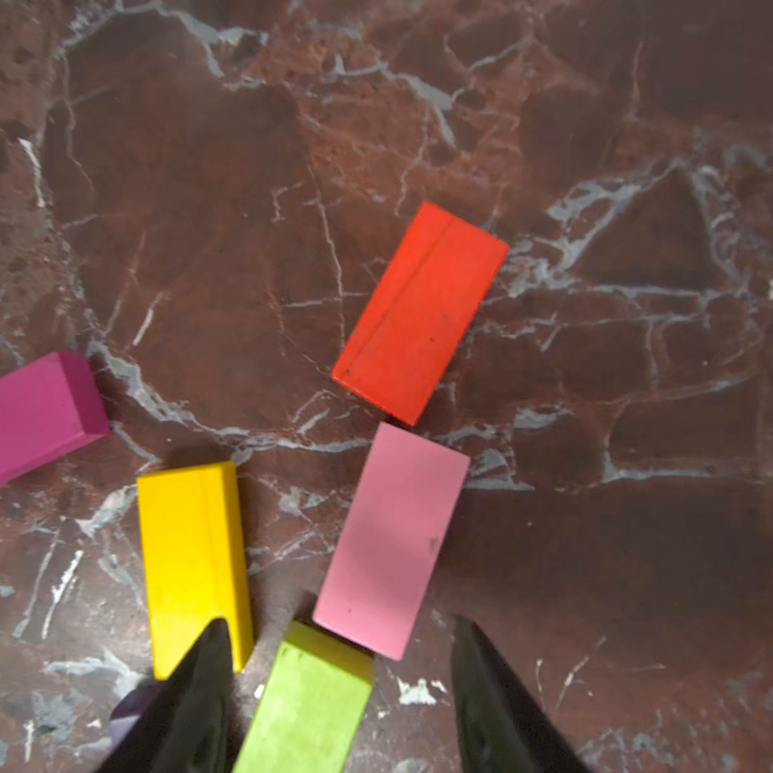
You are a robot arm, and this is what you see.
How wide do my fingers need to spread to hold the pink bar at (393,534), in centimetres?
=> 2.9
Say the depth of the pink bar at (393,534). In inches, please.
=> 5.1
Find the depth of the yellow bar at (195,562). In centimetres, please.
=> 13.7
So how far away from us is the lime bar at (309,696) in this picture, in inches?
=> 5.1
